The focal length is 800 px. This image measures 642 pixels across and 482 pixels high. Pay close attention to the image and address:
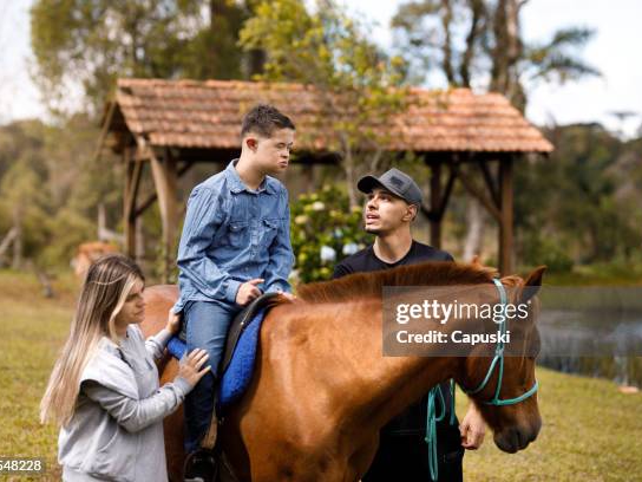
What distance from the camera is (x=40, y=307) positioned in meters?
15.6

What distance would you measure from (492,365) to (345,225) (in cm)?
808

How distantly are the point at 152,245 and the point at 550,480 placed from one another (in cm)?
2072

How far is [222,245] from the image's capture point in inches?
130

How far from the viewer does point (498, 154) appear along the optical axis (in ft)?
47.9

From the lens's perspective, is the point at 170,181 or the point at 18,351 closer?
the point at 18,351

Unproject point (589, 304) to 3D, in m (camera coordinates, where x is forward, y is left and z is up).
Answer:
(8.72, -2.91, -0.68)

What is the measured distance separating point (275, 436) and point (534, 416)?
94 centimetres

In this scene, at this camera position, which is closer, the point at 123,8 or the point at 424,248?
the point at 424,248

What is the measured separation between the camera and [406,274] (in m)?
2.96

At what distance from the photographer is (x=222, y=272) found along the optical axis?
320 centimetres

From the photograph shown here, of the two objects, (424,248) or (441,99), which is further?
(441,99)

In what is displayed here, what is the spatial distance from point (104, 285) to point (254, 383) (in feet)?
2.21

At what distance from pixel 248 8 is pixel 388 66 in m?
10.2

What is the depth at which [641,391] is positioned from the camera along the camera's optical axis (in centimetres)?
933

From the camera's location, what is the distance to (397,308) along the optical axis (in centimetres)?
294

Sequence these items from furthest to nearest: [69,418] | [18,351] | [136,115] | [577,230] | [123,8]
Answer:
[577,230] → [123,8] → [136,115] → [18,351] → [69,418]

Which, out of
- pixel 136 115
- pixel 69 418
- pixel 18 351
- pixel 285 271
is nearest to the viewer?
pixel 69 418

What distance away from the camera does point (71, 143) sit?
24.7m

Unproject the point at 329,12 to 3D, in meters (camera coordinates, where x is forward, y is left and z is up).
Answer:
(12.87, -0.14, 3.66)

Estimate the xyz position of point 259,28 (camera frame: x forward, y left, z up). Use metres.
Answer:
(13.02, 1.00, 3.43)

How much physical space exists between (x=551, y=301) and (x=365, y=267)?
274 centimetres

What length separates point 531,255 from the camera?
84.6ft
